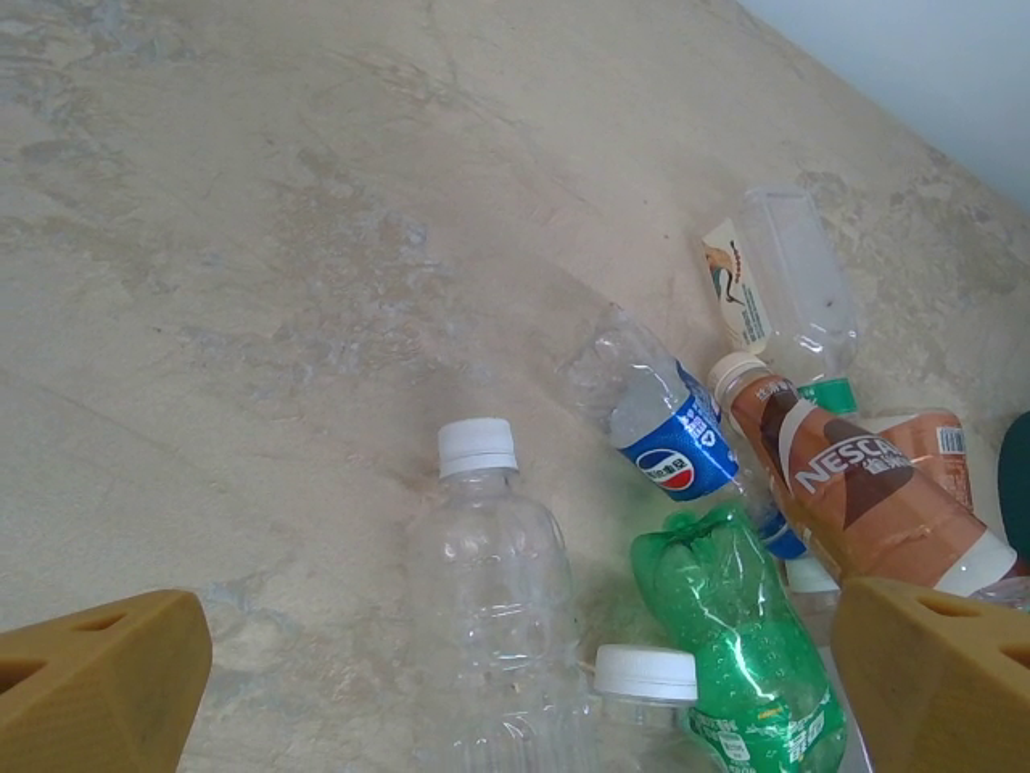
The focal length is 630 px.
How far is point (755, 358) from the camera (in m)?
0.337
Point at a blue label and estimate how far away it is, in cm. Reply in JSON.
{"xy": [688, 458], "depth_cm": 27.9}
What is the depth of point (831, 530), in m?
0.253
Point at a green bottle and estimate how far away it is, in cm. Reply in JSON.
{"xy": [766, 709], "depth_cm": 24.7}
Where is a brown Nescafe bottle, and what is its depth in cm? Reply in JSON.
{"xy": [871, 514], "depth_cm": 24.4}
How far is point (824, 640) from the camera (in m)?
0.310
